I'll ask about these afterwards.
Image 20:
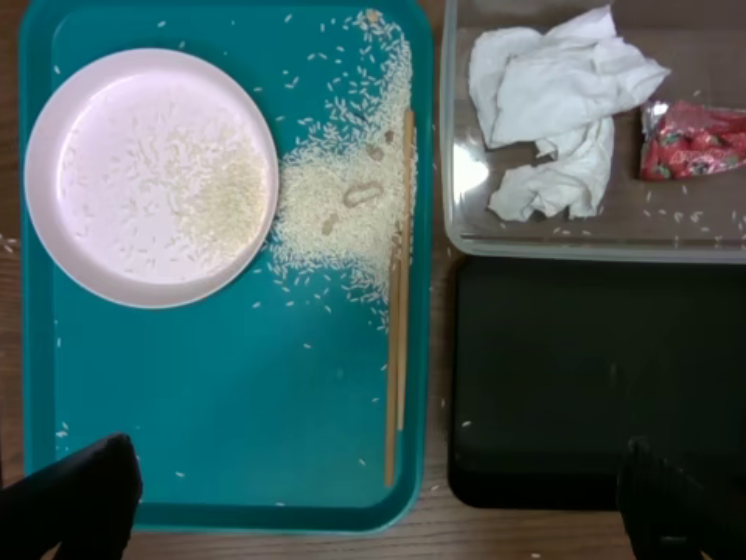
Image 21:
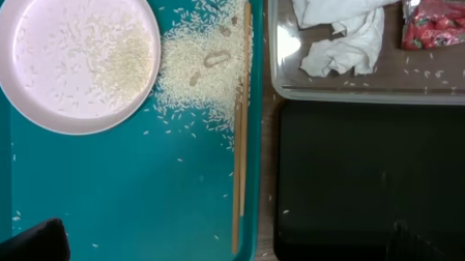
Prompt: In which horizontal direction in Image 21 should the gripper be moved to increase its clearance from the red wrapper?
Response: left

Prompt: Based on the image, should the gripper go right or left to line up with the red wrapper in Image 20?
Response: right

